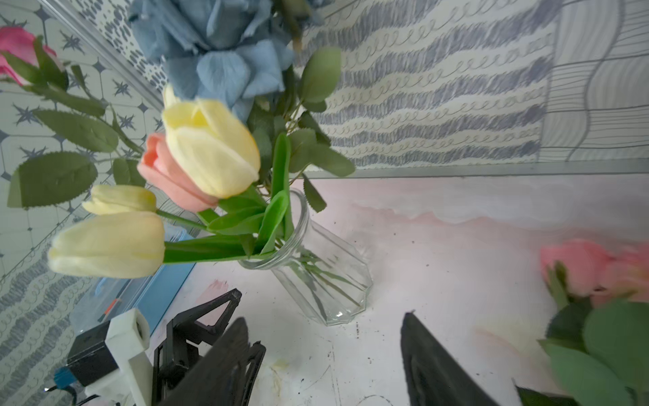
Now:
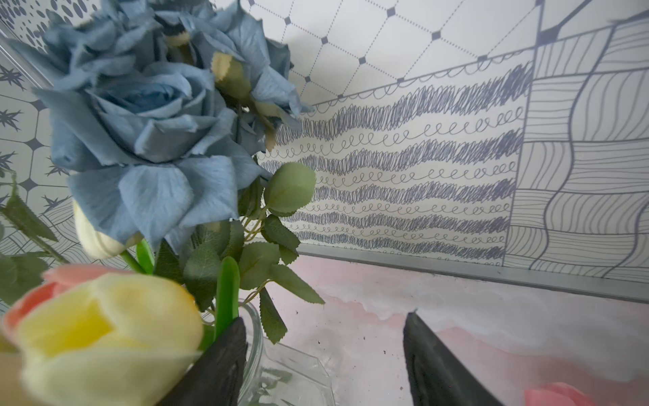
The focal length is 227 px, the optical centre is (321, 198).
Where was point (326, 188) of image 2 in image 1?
[354, 106]
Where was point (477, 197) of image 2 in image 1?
[509, 85]
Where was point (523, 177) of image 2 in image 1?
[562, 51]
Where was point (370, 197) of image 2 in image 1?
[398, 107]
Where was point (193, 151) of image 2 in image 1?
[245, 33]
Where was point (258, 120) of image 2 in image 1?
[286, 23]
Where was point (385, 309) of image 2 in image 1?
[414, 210]
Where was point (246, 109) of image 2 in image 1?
[275, 14]
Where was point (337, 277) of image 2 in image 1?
[369, 192]
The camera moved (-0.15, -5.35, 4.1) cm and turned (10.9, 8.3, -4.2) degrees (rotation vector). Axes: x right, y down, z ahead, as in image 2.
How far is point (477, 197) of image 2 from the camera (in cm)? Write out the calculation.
Match in image 1: (509, 85)
Lens distortion: small, but non-square pixels can throw off triangulation
Depth by eye: about 28.0 cm
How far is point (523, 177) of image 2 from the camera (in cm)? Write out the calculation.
Match in image 1: (562, 51)
Lens distortion: small, but non-square pixels can throw off triangulation
Depth by eye: about 24.4 cm
